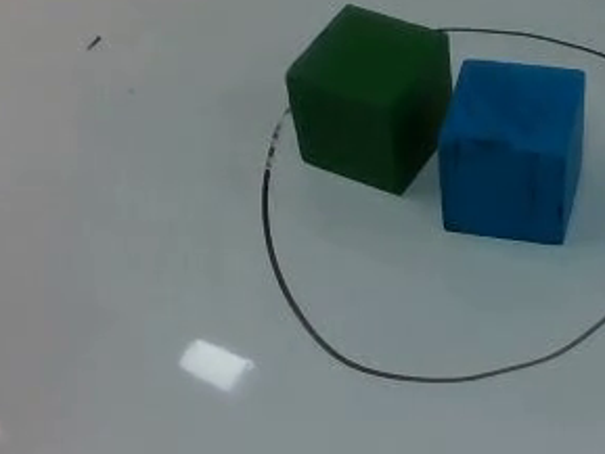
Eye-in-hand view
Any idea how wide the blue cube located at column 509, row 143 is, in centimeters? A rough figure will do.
Best guess: 5cm.
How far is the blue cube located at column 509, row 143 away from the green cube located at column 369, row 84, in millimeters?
Around 65mm.
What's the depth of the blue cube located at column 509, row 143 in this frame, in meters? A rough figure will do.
About 0.46m.
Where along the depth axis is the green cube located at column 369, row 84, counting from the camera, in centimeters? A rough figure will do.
That's 49cm.
